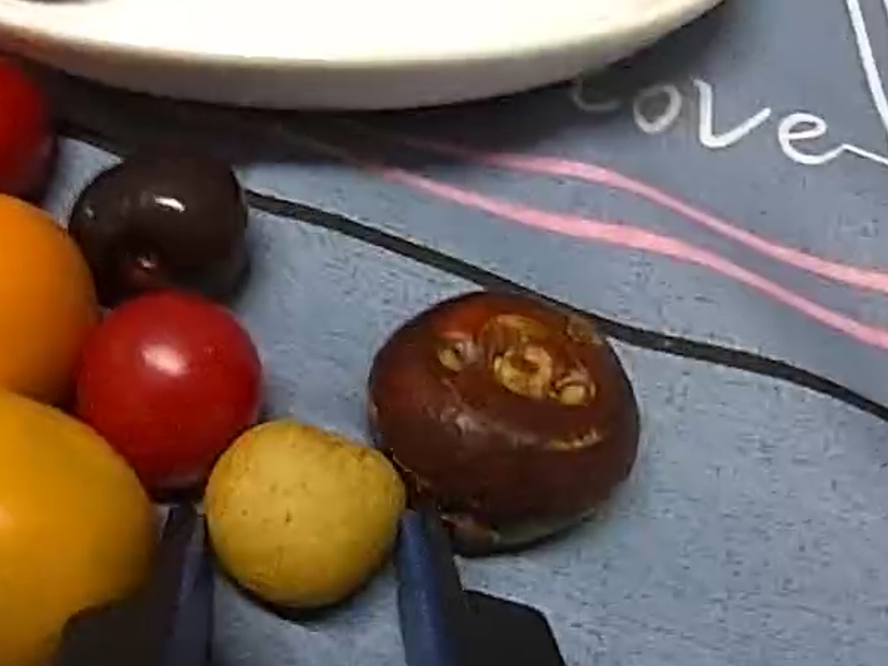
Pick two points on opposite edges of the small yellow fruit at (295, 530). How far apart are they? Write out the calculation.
Real size ≈ 2.5 cm
Endpoints: (272, 608), (326, 429)
Size in pixels = √((326 − 272)² + (608 − 429)²) = 187 px
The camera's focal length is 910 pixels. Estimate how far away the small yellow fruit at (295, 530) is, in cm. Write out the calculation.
Distance from the camera = focal length × real size ÷ size in pixels = 910 × 2.5 ÷ 187 = 12.2 cm
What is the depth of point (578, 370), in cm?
13.2
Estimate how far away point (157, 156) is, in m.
0.15
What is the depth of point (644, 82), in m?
0.20
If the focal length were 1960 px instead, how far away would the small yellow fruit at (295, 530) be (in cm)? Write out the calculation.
Distance from the camera = focal length × real size ÷ size in pixels = 1960 × 2.5 ÷ 187 = 26.2 cm
